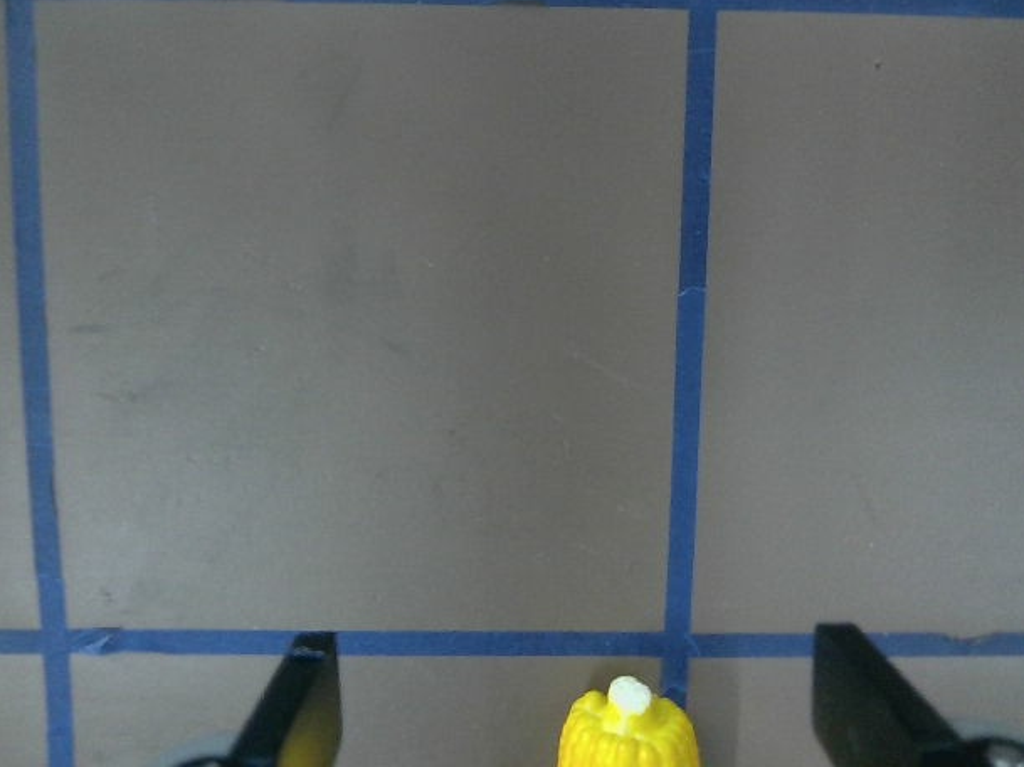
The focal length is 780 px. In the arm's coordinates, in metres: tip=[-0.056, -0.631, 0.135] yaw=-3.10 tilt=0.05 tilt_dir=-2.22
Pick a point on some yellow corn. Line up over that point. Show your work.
Yellow corn: at (622, 725)
Spot straight below the gripper: (538, 496)
Error right in the image ≈ 0.025 m
Error up in the image ≈ -0.072 m
Image right, in the arm's axes = (cos(yaw), sin(yaw)) = (cos(-3.10), sin(-3.10)) = (-0.999, -0.042)
Image up, in the arm's axes = (-sin(yaw), cos(yaw)) = (0.042, -0.999)
Move = error right * image right + error up * image up = 0.025 * (-0.999, -0.042) + (-0.072) * (0.042, -0.999) = (-0.028, 0.071) m
Goal = tip + move = (-0.056, -0.631) + (-0.028, 0.071) = (-0.084, -0.560) m
Length of the move = sqrt((-0.028)^2 + 0.071^2) = 0.076 m
Lined up before moving (within 0.02 m)? 0.076 >= 0.02, so no
